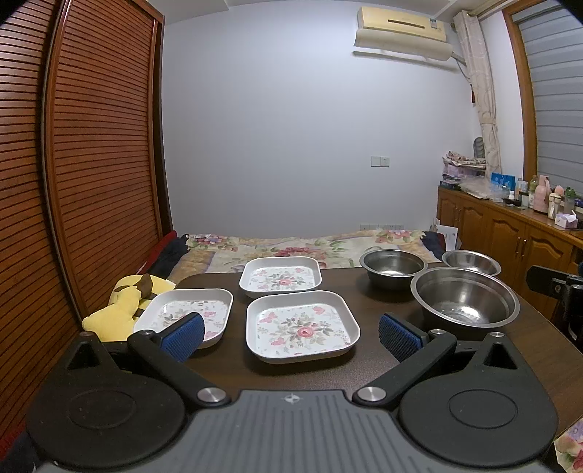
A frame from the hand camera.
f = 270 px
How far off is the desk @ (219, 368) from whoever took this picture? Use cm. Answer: Approx. 31.2 cm
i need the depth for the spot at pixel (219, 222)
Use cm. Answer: Approx. 232.6 cm
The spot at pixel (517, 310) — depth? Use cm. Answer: Approx. 26.0 cm
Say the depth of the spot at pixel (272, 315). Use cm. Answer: Approx. 41.9 cm
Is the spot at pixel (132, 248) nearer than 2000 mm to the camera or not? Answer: Yep
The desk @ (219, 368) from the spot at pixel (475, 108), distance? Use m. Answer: Approx. 2.797 m
